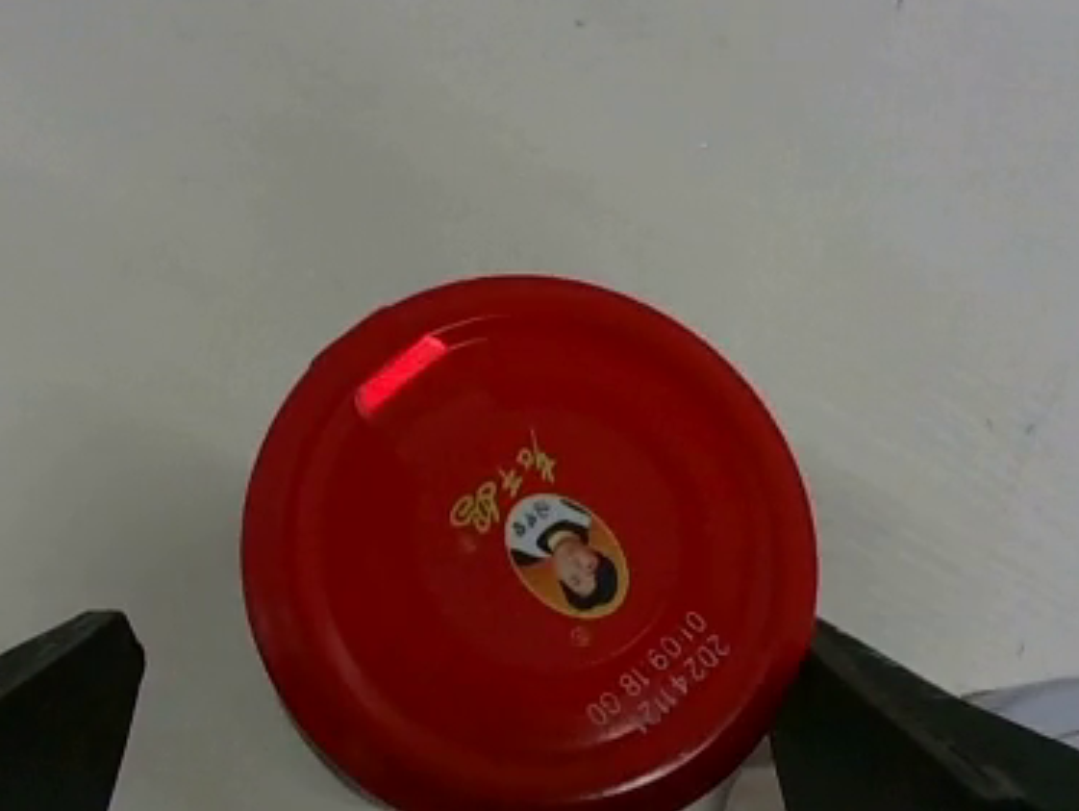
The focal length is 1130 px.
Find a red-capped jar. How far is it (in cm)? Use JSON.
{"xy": [535, 564], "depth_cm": 12.8}
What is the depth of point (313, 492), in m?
0.127
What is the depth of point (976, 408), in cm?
29.0
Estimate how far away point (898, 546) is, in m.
0.278
